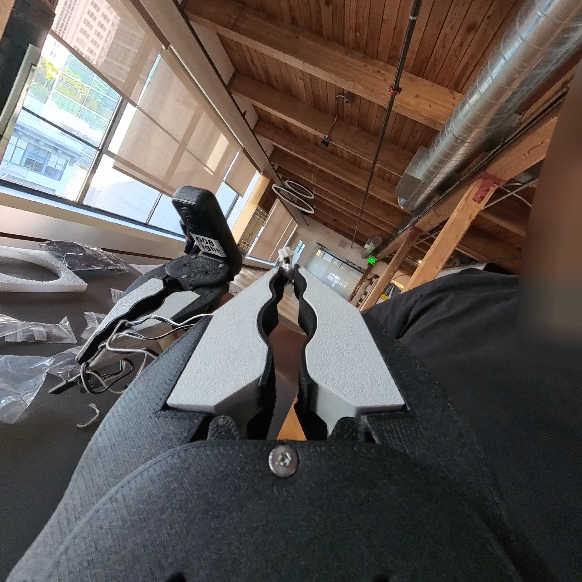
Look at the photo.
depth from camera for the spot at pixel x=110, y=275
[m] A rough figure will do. 0.5 m
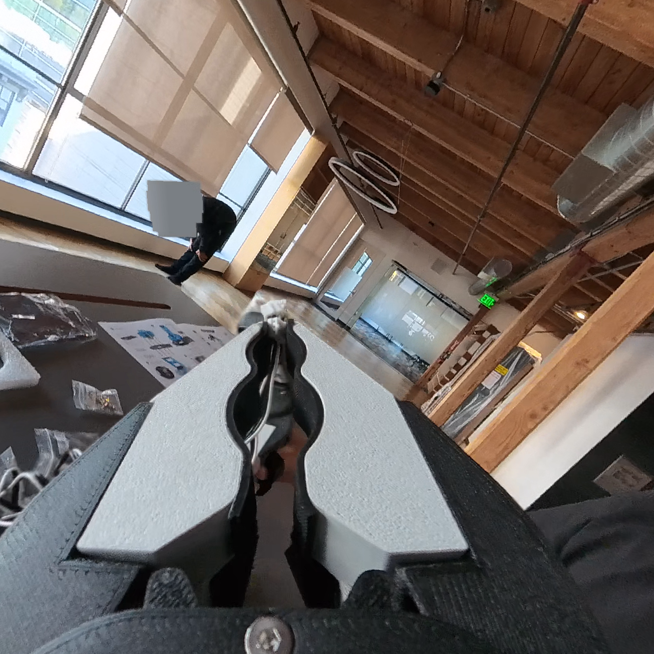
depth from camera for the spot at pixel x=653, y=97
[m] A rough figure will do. 2.3 m
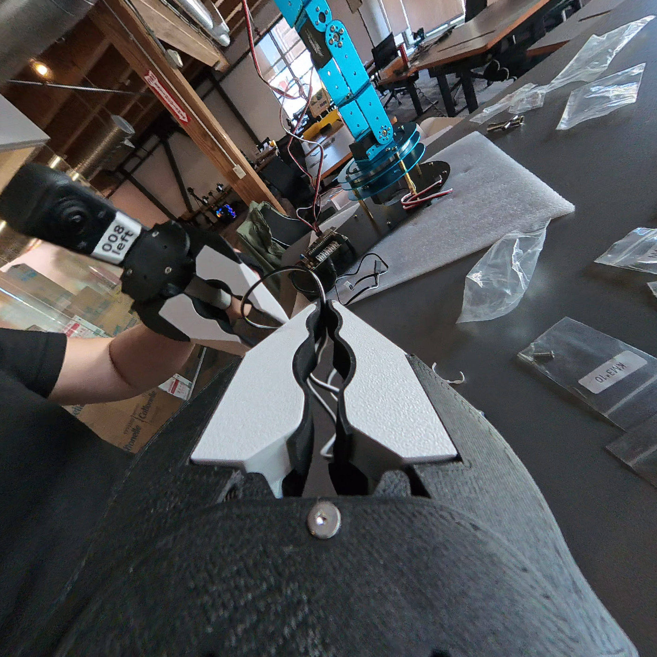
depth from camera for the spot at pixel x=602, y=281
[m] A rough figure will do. 0.2 m
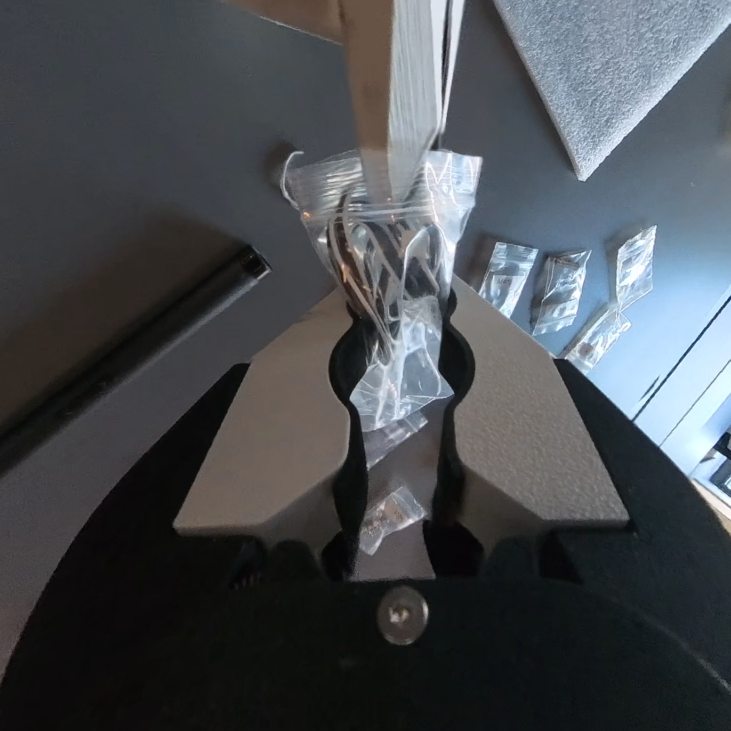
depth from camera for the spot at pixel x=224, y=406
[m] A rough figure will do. 0.1 m
